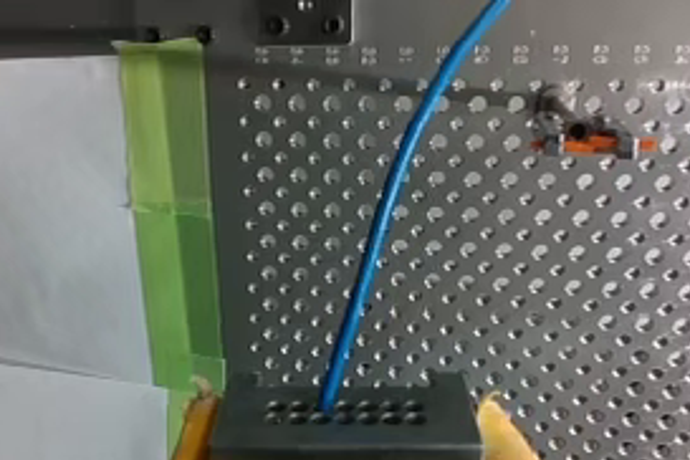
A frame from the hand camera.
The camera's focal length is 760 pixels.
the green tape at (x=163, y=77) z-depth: 44 cm
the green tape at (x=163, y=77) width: 5 cm
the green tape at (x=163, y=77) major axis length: 22 cm
